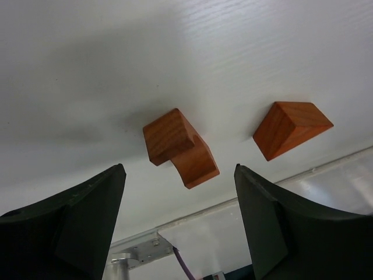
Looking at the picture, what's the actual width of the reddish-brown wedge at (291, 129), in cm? About 3.9 centimeters
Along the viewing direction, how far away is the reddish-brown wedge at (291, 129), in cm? About 16.9 centimeters
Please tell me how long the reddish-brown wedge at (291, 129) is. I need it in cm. About 5.7 centimeters
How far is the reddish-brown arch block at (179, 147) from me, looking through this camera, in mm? About 143 millimeters
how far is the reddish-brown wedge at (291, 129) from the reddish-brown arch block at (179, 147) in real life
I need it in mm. About 87 millimeters
